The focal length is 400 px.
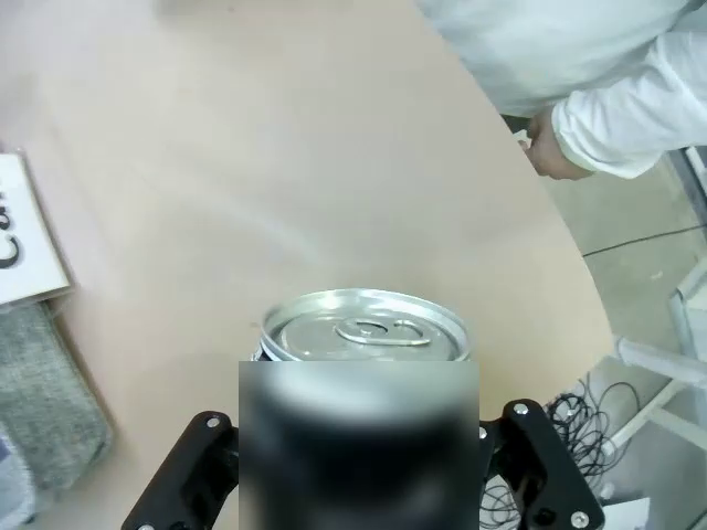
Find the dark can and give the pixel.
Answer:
(365, 327)

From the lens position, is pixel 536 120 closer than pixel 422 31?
No

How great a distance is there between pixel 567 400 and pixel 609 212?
591 millimetres

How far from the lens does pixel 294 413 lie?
0.096 m

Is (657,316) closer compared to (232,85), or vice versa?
(232,85)

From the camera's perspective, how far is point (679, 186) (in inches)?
41.49

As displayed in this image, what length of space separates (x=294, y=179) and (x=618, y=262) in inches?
47.14

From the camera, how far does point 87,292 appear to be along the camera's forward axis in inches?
8.18

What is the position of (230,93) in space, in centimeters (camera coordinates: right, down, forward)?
(-7.0, -10.3, 20.5)

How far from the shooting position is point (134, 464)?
0.687ft

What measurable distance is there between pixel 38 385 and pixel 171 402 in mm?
82

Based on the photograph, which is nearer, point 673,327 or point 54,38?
point 54,38

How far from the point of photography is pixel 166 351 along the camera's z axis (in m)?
0.209

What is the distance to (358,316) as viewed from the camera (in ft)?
0.485

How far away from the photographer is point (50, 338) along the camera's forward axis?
0.191 m

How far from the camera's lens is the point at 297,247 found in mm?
207

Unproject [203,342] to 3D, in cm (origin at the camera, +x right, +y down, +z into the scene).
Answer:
(-8.3, 3.8, 20.8)

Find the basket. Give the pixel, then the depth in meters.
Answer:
(44, 419), 0.159 meters

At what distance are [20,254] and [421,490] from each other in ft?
0.787
